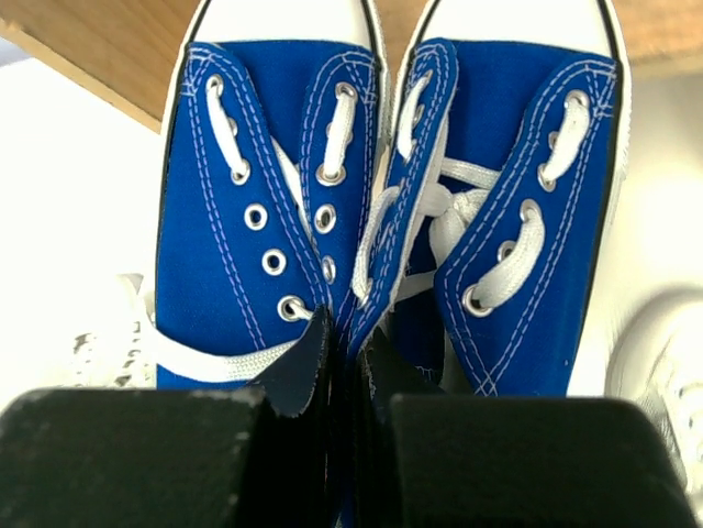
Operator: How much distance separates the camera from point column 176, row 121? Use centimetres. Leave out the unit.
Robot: 16.1
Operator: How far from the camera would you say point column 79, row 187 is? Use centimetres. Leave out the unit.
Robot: 63.0
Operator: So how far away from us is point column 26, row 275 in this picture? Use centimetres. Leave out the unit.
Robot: 62.4
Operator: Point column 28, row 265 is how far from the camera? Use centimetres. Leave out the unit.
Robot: 62.8
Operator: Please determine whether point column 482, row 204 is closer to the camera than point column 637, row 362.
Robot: Yes.
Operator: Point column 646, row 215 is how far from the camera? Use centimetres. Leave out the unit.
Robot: 37.3
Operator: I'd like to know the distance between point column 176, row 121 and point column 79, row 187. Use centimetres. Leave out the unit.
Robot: 58.1
